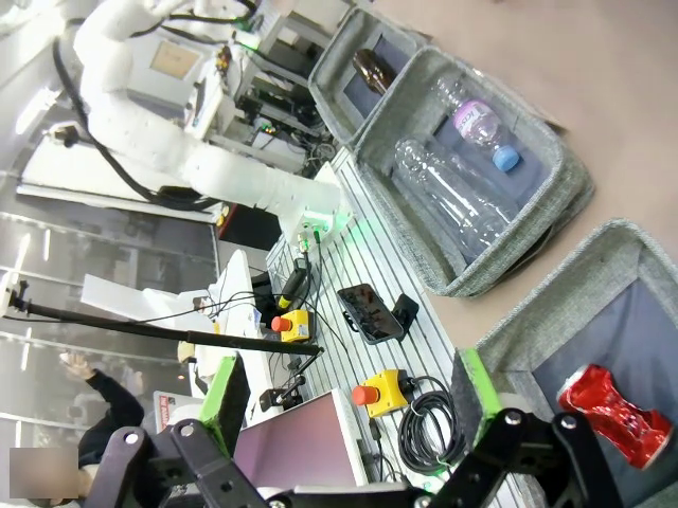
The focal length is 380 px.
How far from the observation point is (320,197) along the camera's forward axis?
97.3 cm

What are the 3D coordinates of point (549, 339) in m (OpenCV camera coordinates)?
(0.228, 0.084, 0.371)

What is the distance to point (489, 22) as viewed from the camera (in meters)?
0.51

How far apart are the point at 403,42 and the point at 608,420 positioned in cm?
69.6

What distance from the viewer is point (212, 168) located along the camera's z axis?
0.81 meters

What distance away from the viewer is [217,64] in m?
2.31

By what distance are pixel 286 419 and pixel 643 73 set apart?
0.95 m

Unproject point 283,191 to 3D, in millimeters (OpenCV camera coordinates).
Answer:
(-139, -177, 940)

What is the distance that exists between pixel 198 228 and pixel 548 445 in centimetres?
403.3

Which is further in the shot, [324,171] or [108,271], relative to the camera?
[108,271]

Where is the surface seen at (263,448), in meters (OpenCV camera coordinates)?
(-0.192, 0.471, 0.887)

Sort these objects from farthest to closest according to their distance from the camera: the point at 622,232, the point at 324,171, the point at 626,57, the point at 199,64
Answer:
the point at 199,64 → the point at 324,171 → the point at 626,57 → the point at 622,232

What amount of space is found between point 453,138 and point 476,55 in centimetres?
14.9

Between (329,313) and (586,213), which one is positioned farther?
(329,313)

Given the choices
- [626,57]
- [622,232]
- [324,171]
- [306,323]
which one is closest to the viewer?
[622,232]

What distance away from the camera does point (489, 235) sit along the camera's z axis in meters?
0.46

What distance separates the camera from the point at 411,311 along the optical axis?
0.75m

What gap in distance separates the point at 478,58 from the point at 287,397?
0.88 meters

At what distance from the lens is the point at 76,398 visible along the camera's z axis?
215.0 cm

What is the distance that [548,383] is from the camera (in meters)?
0.36

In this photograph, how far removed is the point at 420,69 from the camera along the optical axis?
1.671 feet

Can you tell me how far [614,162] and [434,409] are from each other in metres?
0.49

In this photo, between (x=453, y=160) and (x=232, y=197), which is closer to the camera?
(x=453, y=160)
